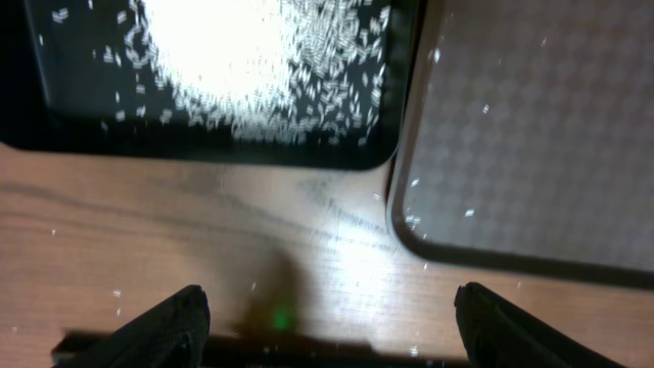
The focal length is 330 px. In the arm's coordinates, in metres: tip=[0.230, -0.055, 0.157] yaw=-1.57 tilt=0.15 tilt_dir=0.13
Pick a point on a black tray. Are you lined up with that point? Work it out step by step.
Black tray: at (42, 129)
Where the gripper would land: (331, 177)
Error right in the image ≈ -0.216 m
Error up in the image ≈ 0.023 m
Image right, in the arm's axes = (cos(yaw), sin(yaw)) = (cos(-1.57), sin(-1.57)) = (0.001, -1.000)
Image up, in the arm's axes = (-sin(yaw), cos(yaw)) = (1.000, 0.001)
Move = error right × image right + error up × image up = -0.216 × (0.001, -1.000) + 0.023 × (1.000, 0.001) = (0.023, 0.216) m
Target = tip + move = (0.230, -0.055) + (0.023, 0.216) = (0.253, 0.161) m
Length of the move = √(0.023² + 0.216²) = 0.217 m
Lined up (within 0.02 m)? 0.217 ≥ 0.02, so no
